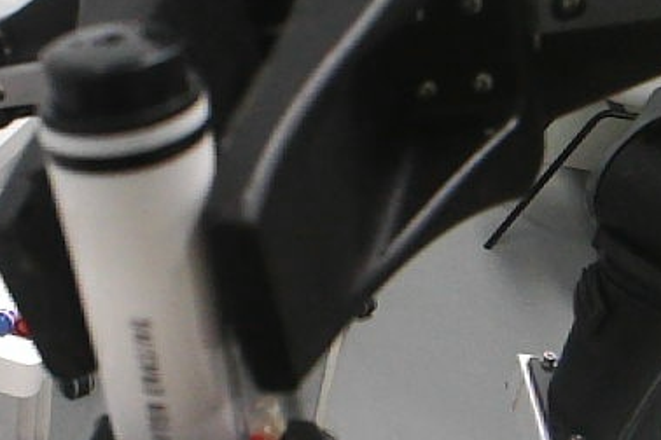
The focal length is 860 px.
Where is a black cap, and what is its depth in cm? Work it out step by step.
Location: (121, 75)
Opposite edges: (48, 80), (193, 75)
Span in the image = √((193 - 48)² + (80 - 75)²) = 145 px
Real span ≈ 1.3 cm
Distance = focal length × real span / span in the image = 860 × 1.3 / 145 = 7.7 cm
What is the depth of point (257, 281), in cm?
8.1
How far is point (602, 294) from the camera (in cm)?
41.2
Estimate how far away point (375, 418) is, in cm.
163.3
